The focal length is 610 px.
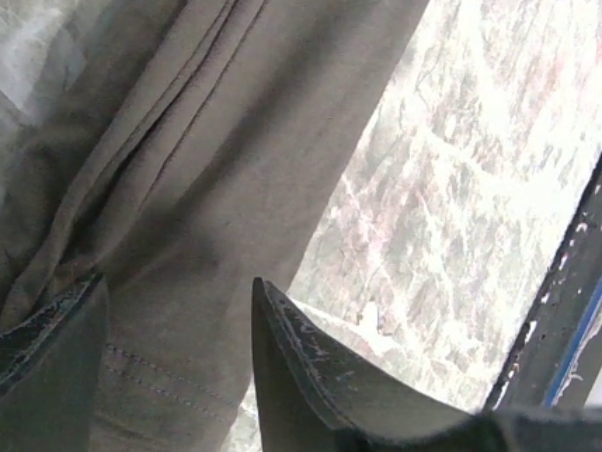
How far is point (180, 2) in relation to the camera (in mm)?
140

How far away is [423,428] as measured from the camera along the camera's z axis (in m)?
0.066

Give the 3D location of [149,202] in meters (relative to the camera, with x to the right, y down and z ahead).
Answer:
(-0.038, -0.006, 0.148)

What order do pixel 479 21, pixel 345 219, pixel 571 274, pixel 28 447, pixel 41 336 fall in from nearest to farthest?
pixel 28 447, pixel 41 336, pixel 345 219, pixel 479 21, pixel 571 274

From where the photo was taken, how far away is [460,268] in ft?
0.904

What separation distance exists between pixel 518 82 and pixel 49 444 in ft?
0.785

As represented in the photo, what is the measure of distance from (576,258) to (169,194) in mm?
277

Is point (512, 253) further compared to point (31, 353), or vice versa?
point (512, 253)

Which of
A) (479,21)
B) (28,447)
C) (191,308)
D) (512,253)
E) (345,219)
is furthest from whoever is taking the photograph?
(512,253)

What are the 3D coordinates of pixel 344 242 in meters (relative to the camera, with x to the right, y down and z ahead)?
(0.014, 0.006, 0.216)

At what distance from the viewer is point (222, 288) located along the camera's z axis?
0.168 metres

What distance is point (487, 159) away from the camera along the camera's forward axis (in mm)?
266

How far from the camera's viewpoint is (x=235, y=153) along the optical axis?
160 millimetres

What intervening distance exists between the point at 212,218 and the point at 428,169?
10.8 centimetres

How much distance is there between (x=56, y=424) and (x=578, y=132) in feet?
0.971

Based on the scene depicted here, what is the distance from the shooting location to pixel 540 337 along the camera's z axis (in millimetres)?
355

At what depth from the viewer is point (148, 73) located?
0.136 m

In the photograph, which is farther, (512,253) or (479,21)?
(512,253)

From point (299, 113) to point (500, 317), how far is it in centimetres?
19.3

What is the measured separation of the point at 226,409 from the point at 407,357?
10.6 centimetres

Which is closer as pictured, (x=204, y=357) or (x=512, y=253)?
(x=204, y=357)

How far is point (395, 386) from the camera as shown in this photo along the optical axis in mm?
88

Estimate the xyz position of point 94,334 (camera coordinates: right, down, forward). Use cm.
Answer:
(-4.2, 2.2, 12.0)
